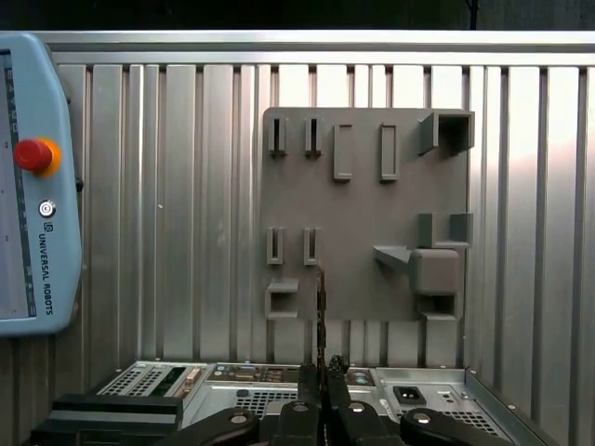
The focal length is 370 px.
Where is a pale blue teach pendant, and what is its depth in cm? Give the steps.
Location: (43, 280)
Opposite edges: (40, 41), (40, 334)
Size in the image = 334 - 41 = 293 px
Real size ≈ 28.1 cm
Depth = focal length * real size / size in the image = 370 * 28.1 / 293 = 35.5 cm
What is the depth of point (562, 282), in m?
0.378
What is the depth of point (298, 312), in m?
0.381
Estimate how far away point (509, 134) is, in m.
0.377
